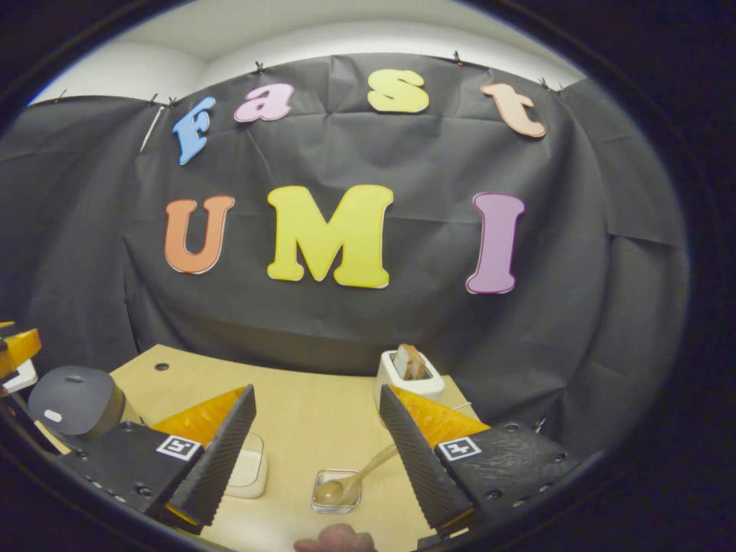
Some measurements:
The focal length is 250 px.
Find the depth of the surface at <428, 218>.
around 632 millimetres
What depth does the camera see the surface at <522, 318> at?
around 633 millimetres
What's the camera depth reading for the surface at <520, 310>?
around 631 millimetres
